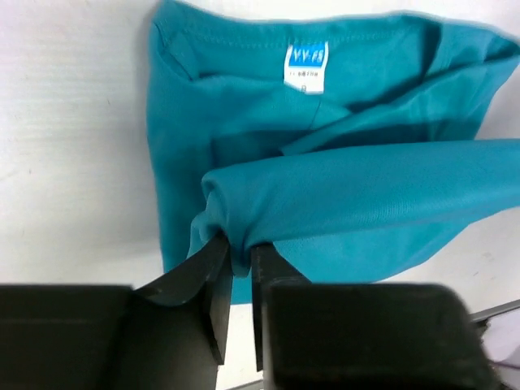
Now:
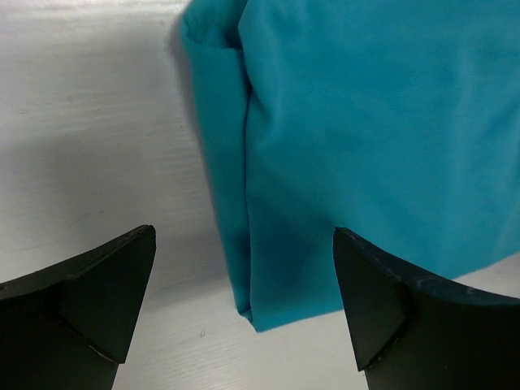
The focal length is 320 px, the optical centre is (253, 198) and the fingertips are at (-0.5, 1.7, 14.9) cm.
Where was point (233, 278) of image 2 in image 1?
[161, 238]
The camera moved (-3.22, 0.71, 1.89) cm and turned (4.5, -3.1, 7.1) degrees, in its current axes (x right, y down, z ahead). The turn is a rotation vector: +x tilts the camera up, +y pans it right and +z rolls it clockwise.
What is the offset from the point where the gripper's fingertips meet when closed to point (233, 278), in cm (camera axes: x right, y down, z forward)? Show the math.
Same point in image 1: (161, 238)
Lens distortion: small
Without the rotation = (161, 238) rotated by (-4.5, 3.1, -7.1) degrees = (185, 273)
Parallax in x = 185 - 233 = -48 px
Pixels from centre = 185 - 253 = -68 px
Depth = (focal length * move right - pixels from centre * move ahead) / parallax = (320 * (-3.22) - (-68) * 1.89) / (-48) = (-1030.4 - (-128.52)) / (-48) = -901.88 / (-48) = 18.8 cm
Right of the camera = (x - centre x) * depth / focal length = (233 - 253) * 18.8 / 320 = -1.2 cm
Down from the camera = (y - centre y) * depth / focal length = (278 - 198) * 18.8 / 320 = 4.7 cm
From the fingertips = (right, down, depth) - fingertips = (-1.2, 4.7, 18.8) - (-0.5, 1.7, 14.9) = (-0.7, 3.0, 3.9) cm
Between the fingers? no
